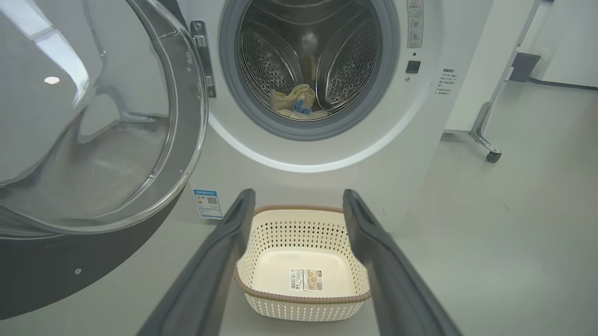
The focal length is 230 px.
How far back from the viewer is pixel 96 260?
0.931 feet

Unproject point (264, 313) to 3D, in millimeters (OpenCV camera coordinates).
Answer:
(-66, 293, 437)

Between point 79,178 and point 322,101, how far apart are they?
64.7 cm

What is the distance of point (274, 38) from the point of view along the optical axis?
2.296ft

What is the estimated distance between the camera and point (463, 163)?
1040 millimetres

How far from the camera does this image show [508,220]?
743 millimetres

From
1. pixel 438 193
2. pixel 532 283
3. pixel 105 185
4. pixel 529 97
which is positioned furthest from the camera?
pixel 529 97

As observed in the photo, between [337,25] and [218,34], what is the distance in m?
0.373

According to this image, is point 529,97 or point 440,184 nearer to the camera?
point 440,184

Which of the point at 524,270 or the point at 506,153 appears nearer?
the point at 524,270

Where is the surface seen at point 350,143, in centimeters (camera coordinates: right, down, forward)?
(12.0, -4.3, 52.1)

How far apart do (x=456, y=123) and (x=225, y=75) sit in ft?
3.904

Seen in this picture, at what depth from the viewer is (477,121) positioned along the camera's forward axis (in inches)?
45.02

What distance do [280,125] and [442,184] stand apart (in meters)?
0.750

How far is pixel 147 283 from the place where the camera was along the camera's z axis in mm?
545

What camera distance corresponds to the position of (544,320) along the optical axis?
475mm

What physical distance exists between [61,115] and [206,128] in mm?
156

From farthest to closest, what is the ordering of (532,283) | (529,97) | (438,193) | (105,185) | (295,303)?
(529,97) → (438,193) → (532,283) → (295,303) → (105,185)

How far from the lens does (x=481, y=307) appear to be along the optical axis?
0.506m

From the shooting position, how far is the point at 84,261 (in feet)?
0.882

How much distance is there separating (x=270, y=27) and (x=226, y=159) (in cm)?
43.7

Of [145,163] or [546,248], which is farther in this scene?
[546,248]

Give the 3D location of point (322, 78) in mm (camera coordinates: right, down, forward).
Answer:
(78, -271, 730)
